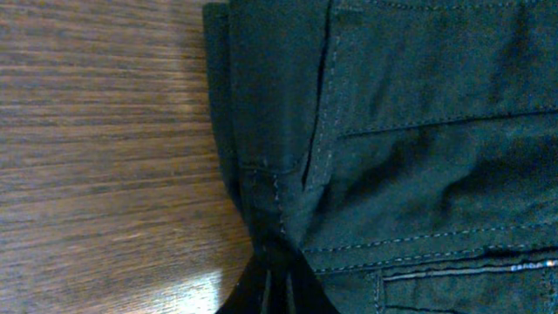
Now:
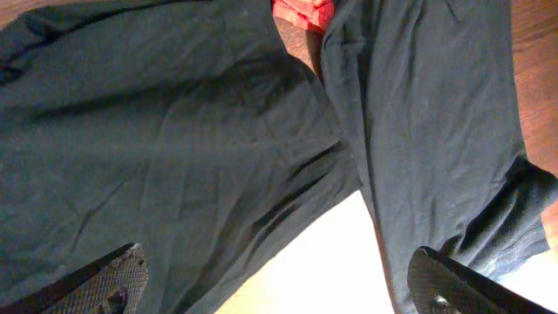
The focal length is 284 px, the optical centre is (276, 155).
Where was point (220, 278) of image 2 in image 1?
out of view
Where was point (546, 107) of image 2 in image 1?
out of view
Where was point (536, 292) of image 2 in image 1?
out of view
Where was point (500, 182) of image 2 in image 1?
out of view
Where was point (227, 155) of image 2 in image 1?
out of view
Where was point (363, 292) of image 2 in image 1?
out of view
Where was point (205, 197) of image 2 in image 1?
out of view
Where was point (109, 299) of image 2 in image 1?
on the gripper
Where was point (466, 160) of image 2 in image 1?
out of view
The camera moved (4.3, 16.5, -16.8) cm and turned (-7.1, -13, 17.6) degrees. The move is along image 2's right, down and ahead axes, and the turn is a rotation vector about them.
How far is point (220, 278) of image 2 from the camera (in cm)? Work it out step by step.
Same point in image 1: out of view, so can't triangulate
Estimated depth: about 30.6 cm
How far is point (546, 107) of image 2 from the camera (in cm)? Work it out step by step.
Same point in image 1: out of view, so can't triangulate
Estimated depth: about 35.9 cm
